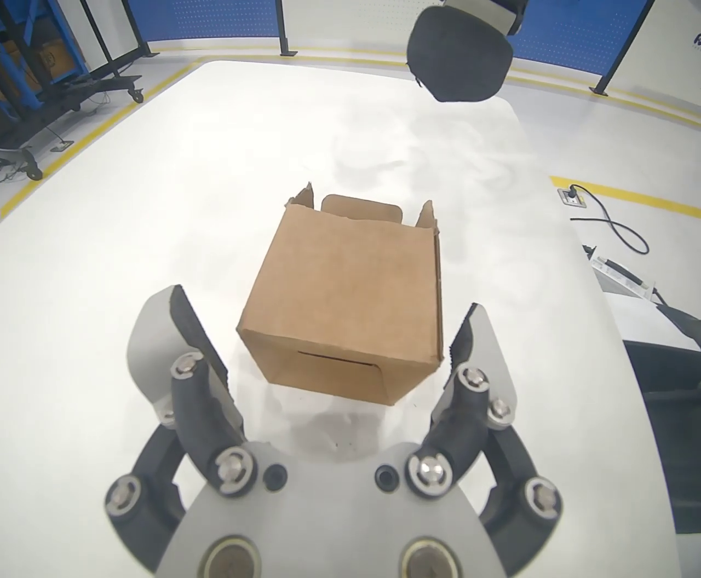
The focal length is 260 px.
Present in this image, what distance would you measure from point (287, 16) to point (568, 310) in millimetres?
3198

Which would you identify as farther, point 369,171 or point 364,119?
point 364,119

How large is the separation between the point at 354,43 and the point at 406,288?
308.5 centimetres

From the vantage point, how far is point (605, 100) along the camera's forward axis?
2088 millimetres

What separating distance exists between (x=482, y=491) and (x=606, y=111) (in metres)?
3.262

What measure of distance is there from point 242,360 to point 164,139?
33.4 centimetres

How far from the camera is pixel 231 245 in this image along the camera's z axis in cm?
23.3

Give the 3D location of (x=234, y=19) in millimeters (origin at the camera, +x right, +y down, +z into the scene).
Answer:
(-913, -2512, 2203)

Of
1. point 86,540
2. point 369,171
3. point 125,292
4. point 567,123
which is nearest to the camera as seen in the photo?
point 86,540

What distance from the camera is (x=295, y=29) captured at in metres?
2.224

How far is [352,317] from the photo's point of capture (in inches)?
4.04

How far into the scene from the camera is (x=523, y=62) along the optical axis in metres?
2.328

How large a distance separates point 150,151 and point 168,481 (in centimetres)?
38.2

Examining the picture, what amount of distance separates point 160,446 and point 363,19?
3099 millimetres

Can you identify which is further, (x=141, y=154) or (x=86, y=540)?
(x=141, y=154)

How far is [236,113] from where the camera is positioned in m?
0.374

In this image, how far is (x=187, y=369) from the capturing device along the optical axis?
0.076m

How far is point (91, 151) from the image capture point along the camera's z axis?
1.022ft

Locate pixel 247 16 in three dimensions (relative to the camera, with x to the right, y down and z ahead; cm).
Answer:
(-77.9, -249.3, 216.8)

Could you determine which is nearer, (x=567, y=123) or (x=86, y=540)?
(x=86, y=540)

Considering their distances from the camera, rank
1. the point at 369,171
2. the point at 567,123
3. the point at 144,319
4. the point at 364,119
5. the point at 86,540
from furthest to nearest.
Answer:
the point at 567,123, the point at 364,119, the point at 369,171, the point at 86,540, the point at 144,319

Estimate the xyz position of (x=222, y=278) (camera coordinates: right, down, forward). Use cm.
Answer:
(-9.1, -1.3, 21.3)

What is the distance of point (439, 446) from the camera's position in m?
0.063
